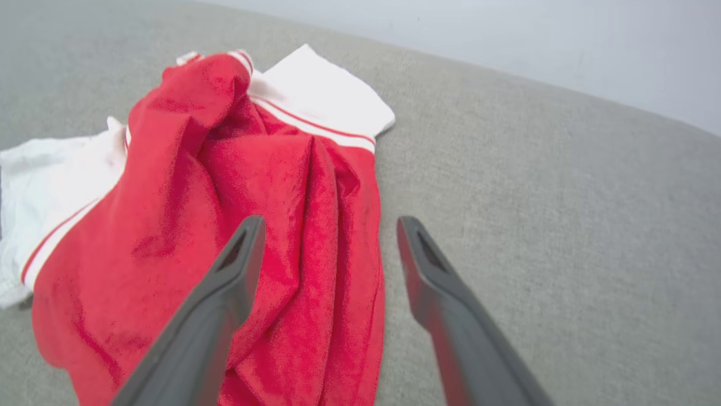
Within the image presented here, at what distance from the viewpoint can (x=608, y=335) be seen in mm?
207

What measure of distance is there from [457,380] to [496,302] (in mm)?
156

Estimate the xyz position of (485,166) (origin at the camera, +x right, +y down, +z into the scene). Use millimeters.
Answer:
(98, -29, 275)

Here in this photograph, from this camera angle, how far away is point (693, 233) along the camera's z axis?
26.6 centimetres

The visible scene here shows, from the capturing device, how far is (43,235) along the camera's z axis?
0.168 m

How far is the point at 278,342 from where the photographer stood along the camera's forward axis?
0.557 feet

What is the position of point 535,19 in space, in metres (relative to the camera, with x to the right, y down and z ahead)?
(0.236, -0.248, 0.471)

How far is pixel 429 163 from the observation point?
26.9cm

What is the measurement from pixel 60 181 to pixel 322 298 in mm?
208

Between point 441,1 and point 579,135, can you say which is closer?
point 579,135

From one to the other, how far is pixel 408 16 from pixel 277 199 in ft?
1.459

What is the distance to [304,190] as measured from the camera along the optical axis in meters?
0.193

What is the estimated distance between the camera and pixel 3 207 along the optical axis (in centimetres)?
20.7

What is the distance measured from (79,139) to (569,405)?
0.375 meters

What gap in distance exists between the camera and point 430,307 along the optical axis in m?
0.083

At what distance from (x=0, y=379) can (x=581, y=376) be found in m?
0.324

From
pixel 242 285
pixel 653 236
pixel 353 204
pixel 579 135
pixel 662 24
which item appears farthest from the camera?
pixel 662 24

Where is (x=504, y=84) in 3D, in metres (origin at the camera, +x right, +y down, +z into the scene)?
(0.148, -0.123, 0.361)

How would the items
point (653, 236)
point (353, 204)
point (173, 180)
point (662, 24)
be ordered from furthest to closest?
point (662, 24)
point (653, 236)
point (353, 204)
point (173, 180)

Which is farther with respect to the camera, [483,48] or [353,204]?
[483,48]

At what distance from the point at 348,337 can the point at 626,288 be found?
0.186 meters

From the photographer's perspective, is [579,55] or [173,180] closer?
[173,180]

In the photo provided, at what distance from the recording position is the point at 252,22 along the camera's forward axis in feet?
1.294
